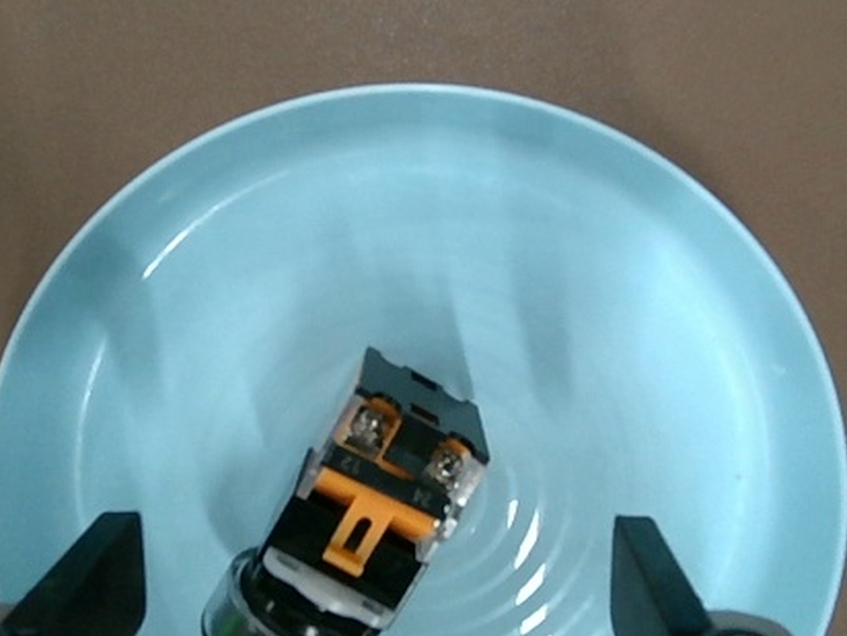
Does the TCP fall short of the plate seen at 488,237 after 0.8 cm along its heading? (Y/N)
Y
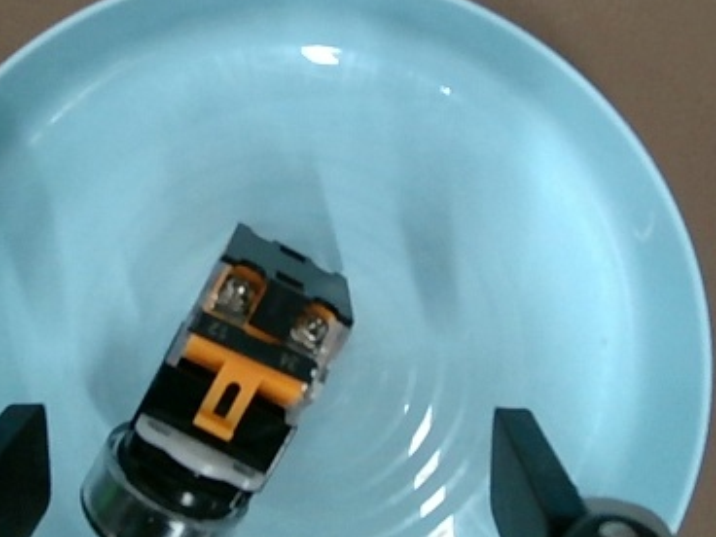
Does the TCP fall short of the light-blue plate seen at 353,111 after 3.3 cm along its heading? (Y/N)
N
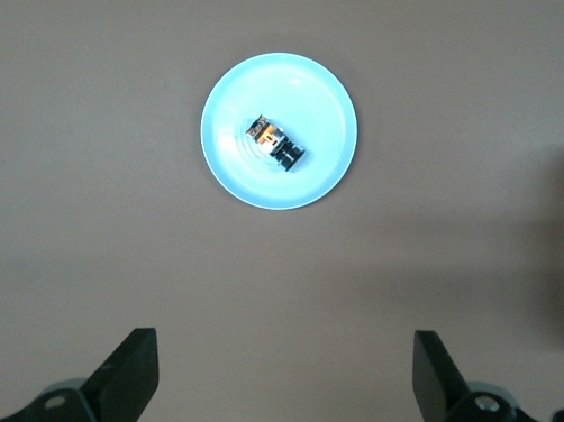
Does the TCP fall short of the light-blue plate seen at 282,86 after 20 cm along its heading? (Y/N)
Y
